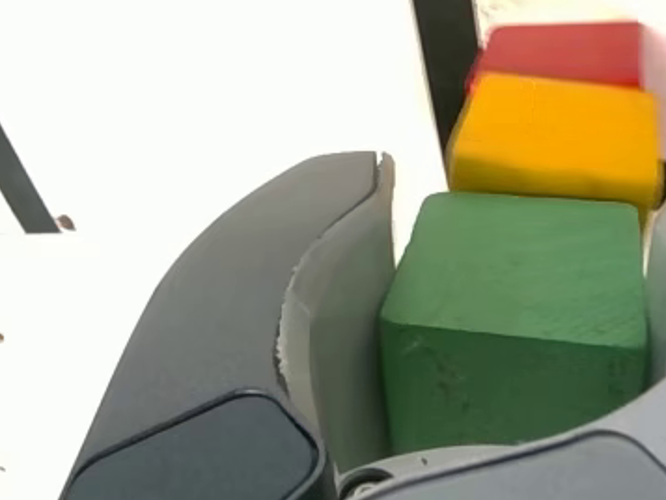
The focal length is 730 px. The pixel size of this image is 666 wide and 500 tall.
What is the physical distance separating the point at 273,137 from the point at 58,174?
99 millimetres

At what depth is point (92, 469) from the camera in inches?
2.83

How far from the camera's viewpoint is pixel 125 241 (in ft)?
1.001

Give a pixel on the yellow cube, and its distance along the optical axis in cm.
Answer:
(558, 140), 13.6 cm

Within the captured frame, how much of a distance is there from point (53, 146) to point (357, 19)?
0.452 feet

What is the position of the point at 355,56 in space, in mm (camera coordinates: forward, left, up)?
(222, -7, 59)

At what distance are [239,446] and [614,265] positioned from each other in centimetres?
6.6

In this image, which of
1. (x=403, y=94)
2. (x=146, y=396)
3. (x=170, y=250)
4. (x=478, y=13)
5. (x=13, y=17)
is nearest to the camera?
(x=146, y=396)

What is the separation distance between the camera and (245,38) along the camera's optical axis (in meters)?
0.231

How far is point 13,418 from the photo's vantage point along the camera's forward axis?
1.393 feet

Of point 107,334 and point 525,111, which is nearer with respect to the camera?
point 525,111

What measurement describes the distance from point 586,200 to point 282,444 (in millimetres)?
82

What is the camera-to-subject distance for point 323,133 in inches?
9.54

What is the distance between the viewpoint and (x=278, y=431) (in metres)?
0.071

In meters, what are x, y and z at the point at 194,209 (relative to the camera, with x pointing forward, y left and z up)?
(0.282, 0.052, 0.015)

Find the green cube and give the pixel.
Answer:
(521, 312)

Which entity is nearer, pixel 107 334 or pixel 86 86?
pixel 86 86

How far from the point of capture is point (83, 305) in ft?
1.118

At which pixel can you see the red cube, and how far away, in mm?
(558, 51), 178 mm

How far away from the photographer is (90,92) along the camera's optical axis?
10.41 inches
